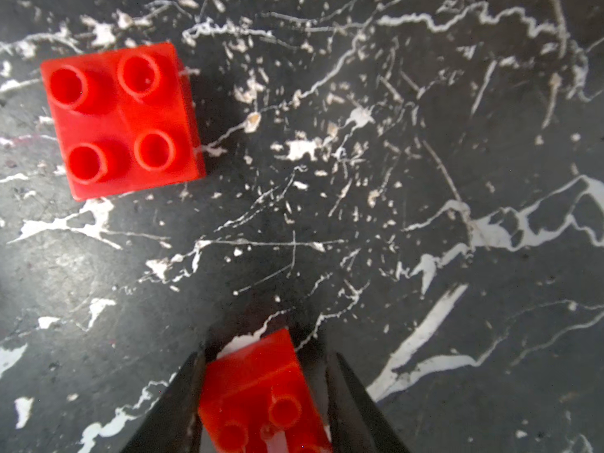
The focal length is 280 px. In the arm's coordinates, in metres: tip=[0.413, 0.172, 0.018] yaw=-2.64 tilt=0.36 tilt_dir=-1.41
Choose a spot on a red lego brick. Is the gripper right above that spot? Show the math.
Red lego brick: pixel (256, 400)
Where the gripper would land: (267, 368)
Error right in the image ≈ -0.005 m
Error up in the image ≈ 0.001 m
Image right, in the arm's axes = (cos(yaw), sin(yaw)) = (cos(-2.64), sin(-2.64)) = (-0.877, -0.481)
Image up, in the arm's axes = (-sin(yaw), cos(yaw)) = (0.481, -0.877)
Move = error right × image right + error up × image up = -0.005 × (-0.877, -0.481) + 0.001 × (0.481, -0.877) = (0.005, 0.002) m
Target = tip + move = (0.413, 0.172) + (0.005, 0.002) = (0.418, 0.174) m
Length of the move = √(0.005² + 0.002²) = 0.005 m
Lined up (within 0.02 m)? 0.005 < 0.02, so yes
